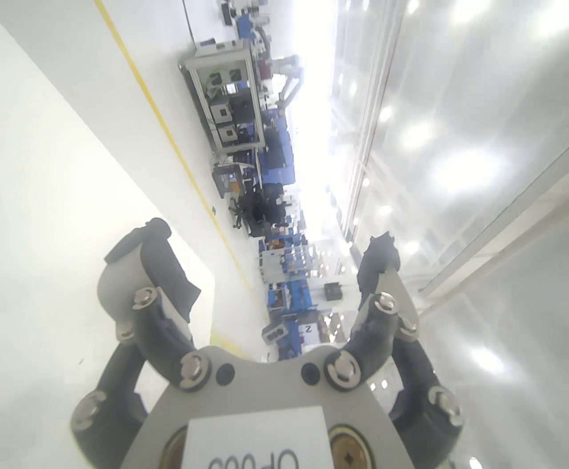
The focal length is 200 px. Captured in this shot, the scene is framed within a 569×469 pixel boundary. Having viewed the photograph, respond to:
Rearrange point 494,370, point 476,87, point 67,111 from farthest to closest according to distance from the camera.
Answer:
point 494,370 > point 476,87 > point 67,111

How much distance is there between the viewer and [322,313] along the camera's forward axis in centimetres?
676.0

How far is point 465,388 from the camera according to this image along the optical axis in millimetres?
3962

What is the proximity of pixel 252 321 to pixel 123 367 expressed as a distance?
4.577 m

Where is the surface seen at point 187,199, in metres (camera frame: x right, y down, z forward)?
(-0.974, -0.384, 2.247)

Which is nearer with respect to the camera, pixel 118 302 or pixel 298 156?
pixel 118 302

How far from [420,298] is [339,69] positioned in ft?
20.177

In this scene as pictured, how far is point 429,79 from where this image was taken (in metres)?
3.388

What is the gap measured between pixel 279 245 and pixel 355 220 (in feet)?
9.002

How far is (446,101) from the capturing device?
3174 mm

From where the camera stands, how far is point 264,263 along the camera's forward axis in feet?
20.872

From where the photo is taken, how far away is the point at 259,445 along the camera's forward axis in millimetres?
45

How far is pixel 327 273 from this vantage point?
7177 mm

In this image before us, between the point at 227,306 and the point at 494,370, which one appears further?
the point at 494,370

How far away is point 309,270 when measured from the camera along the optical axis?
22.476 ft

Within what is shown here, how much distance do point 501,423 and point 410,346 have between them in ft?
19.166

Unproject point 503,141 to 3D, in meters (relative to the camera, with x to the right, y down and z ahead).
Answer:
(2.979, -1.186, 2.563)

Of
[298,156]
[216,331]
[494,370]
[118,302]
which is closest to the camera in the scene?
[118,302]

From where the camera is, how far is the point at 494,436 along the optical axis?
337.0 cm

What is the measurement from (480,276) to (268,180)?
4.156 meters

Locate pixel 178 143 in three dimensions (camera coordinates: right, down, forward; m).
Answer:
(-1.052, -0.993, 2.202)

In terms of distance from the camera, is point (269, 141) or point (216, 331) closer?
point (216, 331)

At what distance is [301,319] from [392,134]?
227.33 inches
